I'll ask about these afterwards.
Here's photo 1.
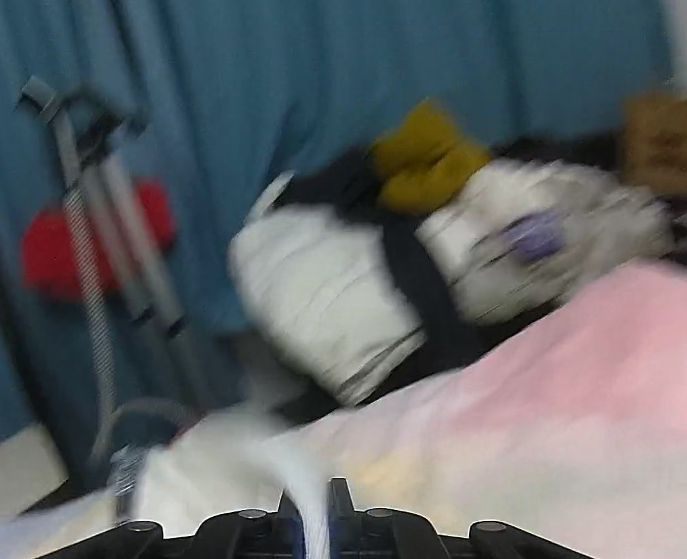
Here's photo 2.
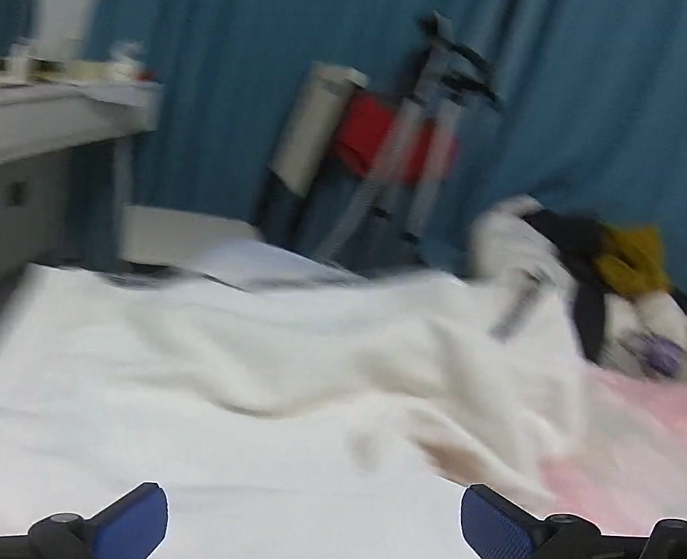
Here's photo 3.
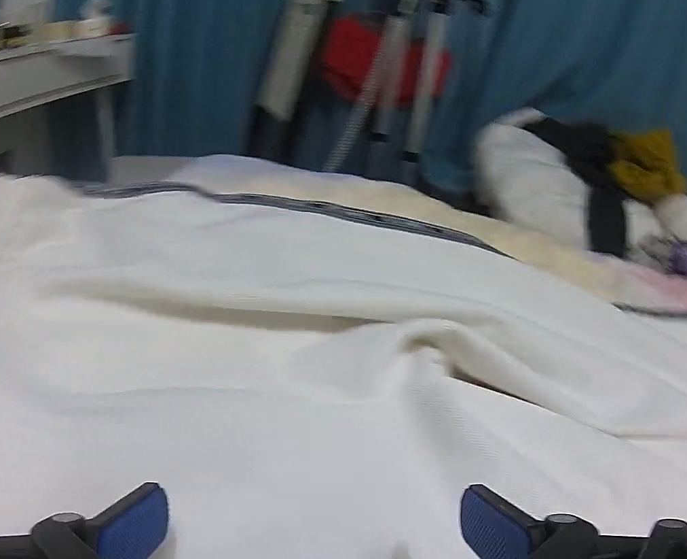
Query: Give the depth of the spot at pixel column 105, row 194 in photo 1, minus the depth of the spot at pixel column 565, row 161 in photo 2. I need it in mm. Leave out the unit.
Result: -509
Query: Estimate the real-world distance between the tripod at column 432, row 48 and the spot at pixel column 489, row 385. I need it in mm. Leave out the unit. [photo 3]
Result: 1172
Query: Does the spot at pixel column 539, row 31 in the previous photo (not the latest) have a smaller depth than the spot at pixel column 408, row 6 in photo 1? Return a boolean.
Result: False
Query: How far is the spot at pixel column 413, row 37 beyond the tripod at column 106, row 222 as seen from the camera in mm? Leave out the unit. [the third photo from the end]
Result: 220
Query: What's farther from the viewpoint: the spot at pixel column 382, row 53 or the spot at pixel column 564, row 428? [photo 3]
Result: spot at pixel column 382, row 53
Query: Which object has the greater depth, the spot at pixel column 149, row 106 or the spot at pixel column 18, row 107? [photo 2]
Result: spot at pixel column 149, row 106
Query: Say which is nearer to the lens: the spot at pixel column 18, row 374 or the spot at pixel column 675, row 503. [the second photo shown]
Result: spot at pixel column 18, row 374
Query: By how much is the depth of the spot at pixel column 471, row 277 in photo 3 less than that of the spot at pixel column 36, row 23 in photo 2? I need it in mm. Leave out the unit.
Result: 1034
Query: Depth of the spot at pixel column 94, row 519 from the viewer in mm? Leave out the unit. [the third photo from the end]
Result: 369
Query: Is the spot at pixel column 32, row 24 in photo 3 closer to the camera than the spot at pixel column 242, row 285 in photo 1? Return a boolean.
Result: False
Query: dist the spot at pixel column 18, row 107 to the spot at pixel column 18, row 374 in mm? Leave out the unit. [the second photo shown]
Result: 986
